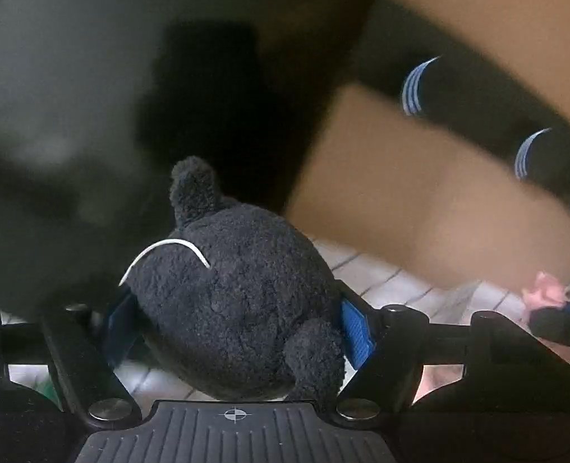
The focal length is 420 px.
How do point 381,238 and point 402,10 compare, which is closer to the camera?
Point 402,10
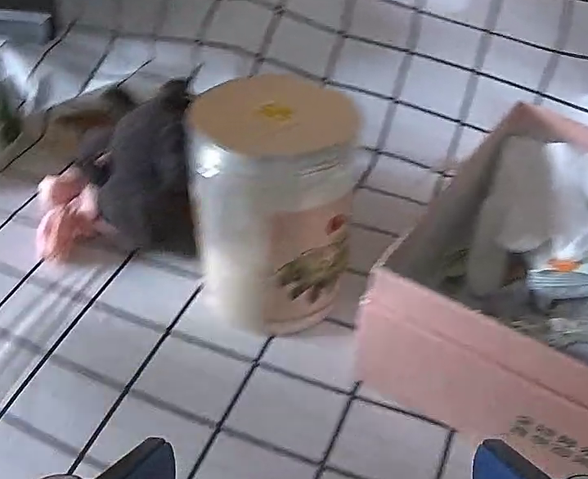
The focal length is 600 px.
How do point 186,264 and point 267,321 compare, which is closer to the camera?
Point 267,321
